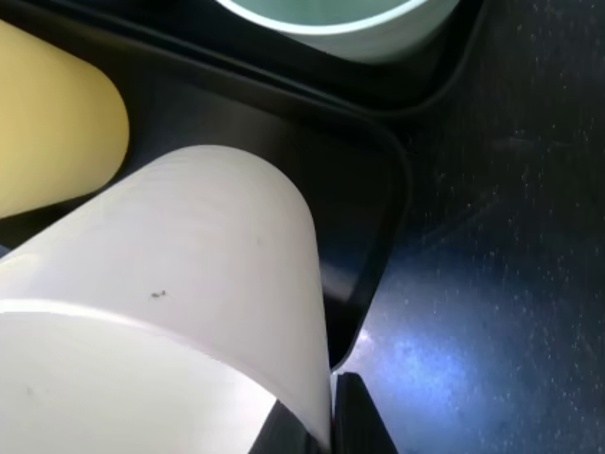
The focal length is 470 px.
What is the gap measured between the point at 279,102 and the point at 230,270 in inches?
4.35

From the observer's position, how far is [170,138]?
18.6cm

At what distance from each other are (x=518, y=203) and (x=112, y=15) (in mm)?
167

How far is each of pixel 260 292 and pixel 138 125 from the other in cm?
13.8

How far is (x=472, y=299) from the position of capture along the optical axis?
16.6 centimetres

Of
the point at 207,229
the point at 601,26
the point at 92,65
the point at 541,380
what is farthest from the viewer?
the point at 92,65

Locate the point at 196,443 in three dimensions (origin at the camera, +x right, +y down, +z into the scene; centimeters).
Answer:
(-2.4, 4.8, 10.5)

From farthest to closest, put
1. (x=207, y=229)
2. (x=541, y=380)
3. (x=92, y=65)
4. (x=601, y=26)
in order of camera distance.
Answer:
(x=92, y=65) > (x=541, y=380) > (x=601, y=26) > (x=207, y=229)

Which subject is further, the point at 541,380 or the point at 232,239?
the point at 541,380

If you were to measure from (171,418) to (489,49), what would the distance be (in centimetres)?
14.5

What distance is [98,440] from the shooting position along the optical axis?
3.89 inches

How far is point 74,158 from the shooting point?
0.528ft

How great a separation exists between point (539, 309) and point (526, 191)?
0.04 meters

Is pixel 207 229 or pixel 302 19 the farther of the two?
pixel 302 19

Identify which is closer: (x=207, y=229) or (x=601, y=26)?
(x=207, y=229)

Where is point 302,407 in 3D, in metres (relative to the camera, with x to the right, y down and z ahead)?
(0.000, 0.027, 0.070)

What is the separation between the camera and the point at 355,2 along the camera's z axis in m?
0.17

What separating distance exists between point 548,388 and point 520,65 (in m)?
0.11

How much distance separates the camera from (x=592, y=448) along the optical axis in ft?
0.53

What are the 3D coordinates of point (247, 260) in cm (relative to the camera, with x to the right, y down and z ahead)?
(-0.9, 0.6, 7.9)

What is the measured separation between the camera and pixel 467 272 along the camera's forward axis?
16.5cm

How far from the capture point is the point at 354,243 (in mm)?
174

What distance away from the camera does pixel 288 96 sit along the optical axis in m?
0.17
